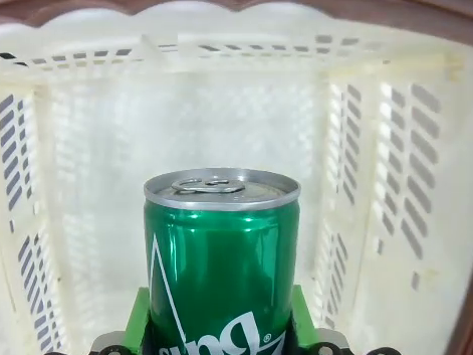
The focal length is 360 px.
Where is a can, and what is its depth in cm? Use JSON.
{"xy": [221, 226], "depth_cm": 10.1}
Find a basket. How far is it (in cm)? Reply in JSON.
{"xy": [36, 91], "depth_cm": 26.8}
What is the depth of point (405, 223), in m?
0.158
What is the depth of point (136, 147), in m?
0.286
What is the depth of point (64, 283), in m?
0.320
